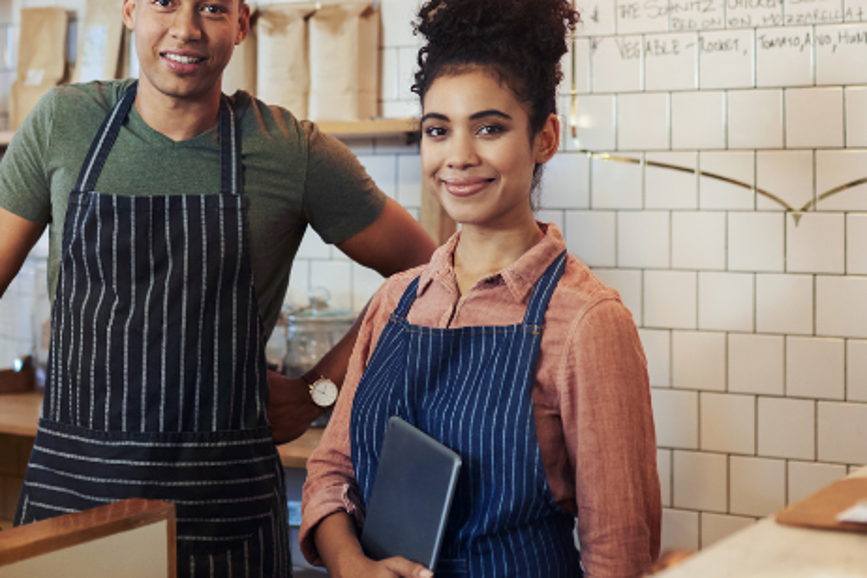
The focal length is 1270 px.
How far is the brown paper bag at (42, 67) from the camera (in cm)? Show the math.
Edge pixels: (32, 8), (17, 128)
Real span: about 36.2 cm
Apparent span = sqrt((32 - 17)^2 + (128 - 8)^2) = 121 px
Distance = focal length * real span / apparent span = 1270 * 36.2 / 121 = 380.0 cm
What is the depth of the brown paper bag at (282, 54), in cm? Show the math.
Edge pixels: (305, 2), (297, 118)
Real span: about 30.6 cm
Apparent span = sqrt((305 - 297)^2 + (118 - 2)^2) = 116 px
Distance = focal length * real span / apparent span = 1270 * 30.6 / 116 = 335.0 cm
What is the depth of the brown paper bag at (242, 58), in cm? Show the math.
Edge pixels: (256, 9), (253, 95)
Real span: about 23.1 cm
Apparent span = sqrt((256 - 253)^2 + (95 - 9)^2) = 86 px
Distance = focal length * real span / apparent span = 1270 * 23.1 / 86 = 341.1 cm
